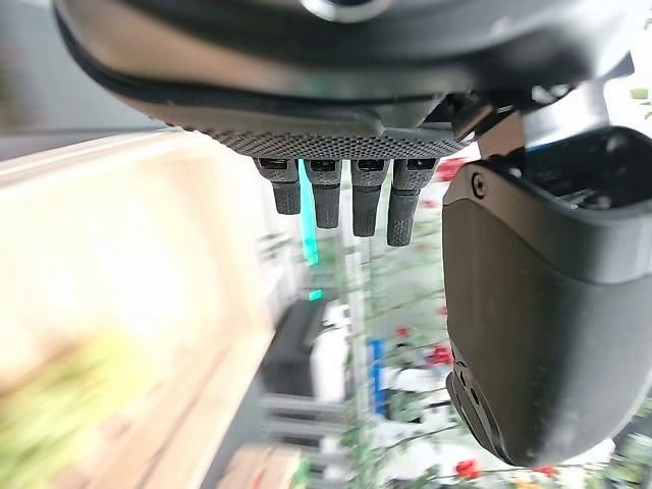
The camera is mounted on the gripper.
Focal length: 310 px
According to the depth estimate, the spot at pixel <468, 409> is 110 mm from the camera.
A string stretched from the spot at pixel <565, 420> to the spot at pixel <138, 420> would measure 485 mm.
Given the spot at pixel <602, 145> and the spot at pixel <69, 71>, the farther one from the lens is the spot at pixel <69, 71>.
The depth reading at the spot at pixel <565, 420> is 75 mm.
